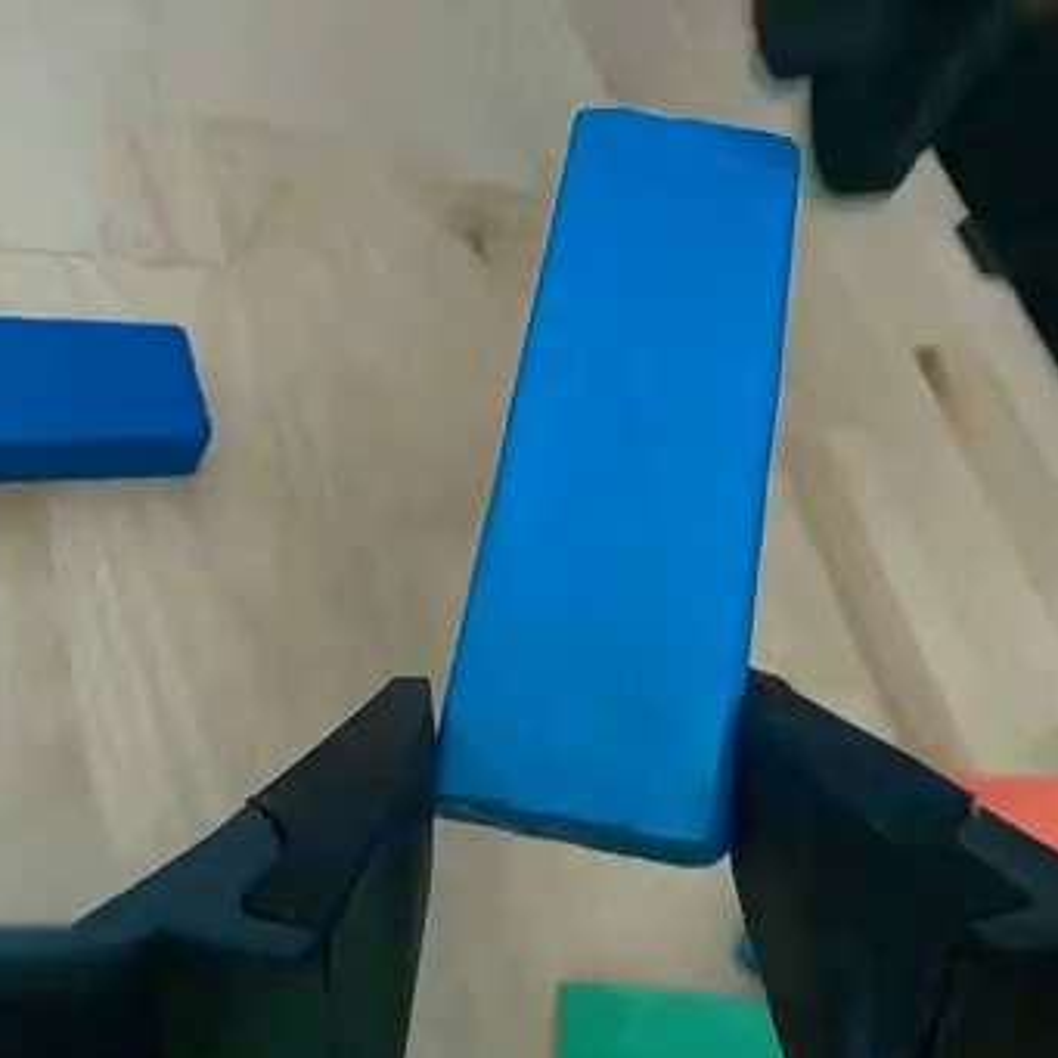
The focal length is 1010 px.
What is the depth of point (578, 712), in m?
0.10
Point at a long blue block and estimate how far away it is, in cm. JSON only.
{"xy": [597, 681], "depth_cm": 9.8}
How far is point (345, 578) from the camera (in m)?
0.19
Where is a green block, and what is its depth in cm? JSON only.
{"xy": [665, 1053], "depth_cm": 17.0}
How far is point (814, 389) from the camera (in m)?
0.30
